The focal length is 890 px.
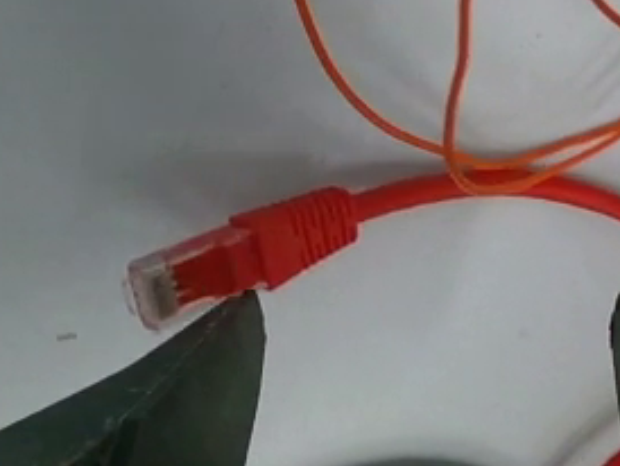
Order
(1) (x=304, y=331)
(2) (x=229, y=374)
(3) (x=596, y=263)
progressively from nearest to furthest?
(2) (x=229, y=374)
(1) (x=304, y=331)
(3) (x=596, y=263)

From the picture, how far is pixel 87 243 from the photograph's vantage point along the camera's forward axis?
159 mm

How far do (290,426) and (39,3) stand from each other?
0.095 meters

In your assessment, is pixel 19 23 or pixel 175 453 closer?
pixel 175 453

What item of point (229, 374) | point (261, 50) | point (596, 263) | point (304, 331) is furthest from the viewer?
point (596, 263)

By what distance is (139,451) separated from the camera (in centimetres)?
9.4

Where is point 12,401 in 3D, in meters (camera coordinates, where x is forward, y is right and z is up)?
(0.160, -0.050, -0.028)

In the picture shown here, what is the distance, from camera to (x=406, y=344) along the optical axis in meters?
0.192

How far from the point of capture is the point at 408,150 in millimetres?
177

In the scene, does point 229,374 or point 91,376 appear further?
point 91,376

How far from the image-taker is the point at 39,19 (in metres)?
0.145

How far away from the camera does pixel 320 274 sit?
7.01 inches

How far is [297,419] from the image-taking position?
0.614 ft

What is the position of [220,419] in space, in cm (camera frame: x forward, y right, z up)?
(12.4, -1.2, -2.5)

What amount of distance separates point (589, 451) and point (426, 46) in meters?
0.119

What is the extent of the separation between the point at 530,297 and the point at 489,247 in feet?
0.061

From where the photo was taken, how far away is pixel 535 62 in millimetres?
182

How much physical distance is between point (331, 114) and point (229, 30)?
0.025m

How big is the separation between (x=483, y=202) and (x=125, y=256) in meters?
0.075

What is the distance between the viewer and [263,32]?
6.23 inches

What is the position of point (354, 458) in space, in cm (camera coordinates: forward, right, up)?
(19.6, 1.0, -4.9)

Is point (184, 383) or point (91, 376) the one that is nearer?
point (184, 383)

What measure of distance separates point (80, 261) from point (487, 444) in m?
0.107
